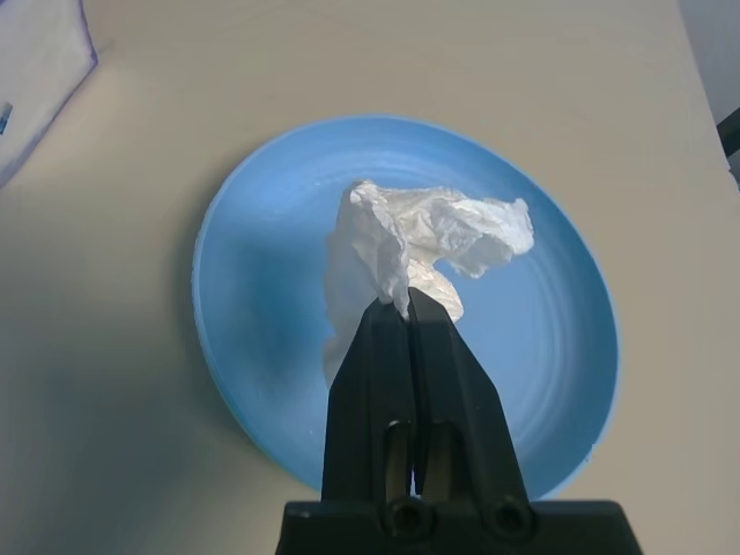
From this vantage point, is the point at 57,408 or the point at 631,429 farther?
the point at 631,429

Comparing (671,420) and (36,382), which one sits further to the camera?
(671,420)

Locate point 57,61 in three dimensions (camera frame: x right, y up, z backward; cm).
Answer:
(-14.1, 10.0, -20.9)

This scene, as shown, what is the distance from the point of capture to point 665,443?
0.228m

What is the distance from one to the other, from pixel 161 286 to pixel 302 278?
0.202 feet

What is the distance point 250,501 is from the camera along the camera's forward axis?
169 mm

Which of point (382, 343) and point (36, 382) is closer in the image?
point (382, 343)

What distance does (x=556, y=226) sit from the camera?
0.252m

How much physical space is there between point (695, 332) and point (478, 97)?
8.12 inches

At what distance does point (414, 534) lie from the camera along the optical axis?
0.061 metres

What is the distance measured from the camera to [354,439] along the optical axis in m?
0.079

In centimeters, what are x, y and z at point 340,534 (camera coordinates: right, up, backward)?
(-0.3, -3.4, -6.0)

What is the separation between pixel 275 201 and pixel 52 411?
121 millimetres

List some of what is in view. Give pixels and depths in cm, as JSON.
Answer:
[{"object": "blue plate", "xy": [253, 290], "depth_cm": 19.7}]

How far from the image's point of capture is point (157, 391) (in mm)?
179

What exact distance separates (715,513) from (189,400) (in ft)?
0.821

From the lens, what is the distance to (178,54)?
0.267 metres

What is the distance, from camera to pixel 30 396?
0.166m
